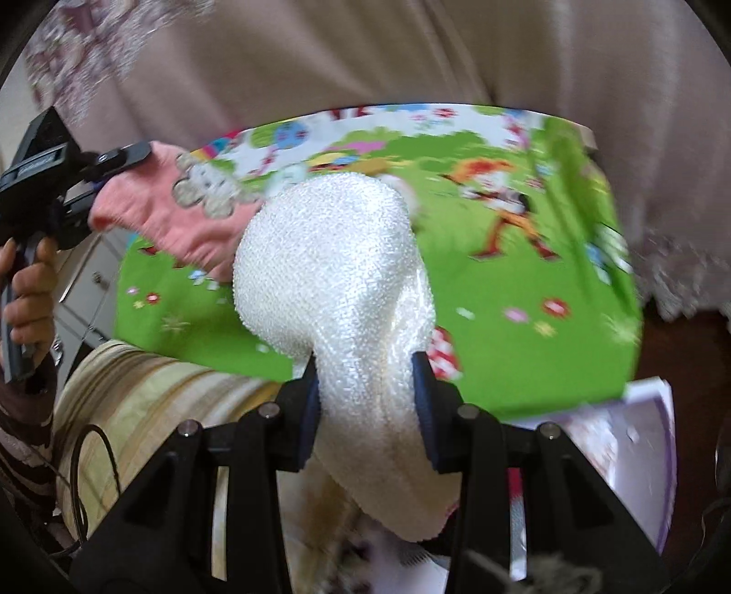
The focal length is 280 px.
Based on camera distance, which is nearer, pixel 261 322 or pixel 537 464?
pixel 537 464

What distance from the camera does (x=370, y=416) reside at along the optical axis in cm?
9.5

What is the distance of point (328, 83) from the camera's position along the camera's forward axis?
539mm

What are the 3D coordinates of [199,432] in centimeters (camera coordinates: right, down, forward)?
(-5.1, 4.4, 6.4)

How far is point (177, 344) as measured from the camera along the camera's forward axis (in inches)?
12.83

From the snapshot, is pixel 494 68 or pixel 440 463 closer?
pixel 440 463

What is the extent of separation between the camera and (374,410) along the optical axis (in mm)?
97

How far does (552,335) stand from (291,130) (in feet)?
2.414

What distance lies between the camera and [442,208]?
1.294 ft

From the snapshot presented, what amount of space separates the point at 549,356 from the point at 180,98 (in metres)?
0.947

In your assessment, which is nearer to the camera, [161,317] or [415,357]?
[415,357]

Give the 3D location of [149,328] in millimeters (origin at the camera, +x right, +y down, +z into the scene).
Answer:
(-359, 72, 350)

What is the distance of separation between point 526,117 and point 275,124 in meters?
0.635

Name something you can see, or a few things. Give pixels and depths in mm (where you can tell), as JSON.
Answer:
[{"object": "mat", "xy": [525, 347], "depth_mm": 244}, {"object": "white-purple sheet", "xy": [640, 438]}, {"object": "pink cloth", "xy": [151, 214]}, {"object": "striped cushion", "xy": [151, 392], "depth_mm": 193}, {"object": "white knobbly cloth", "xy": [329, 255], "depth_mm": 115}]

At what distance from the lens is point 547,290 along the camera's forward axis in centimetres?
27.7

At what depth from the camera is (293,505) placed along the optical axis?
5.27 inches

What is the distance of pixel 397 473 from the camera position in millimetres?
93

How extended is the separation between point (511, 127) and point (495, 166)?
0.553 feet
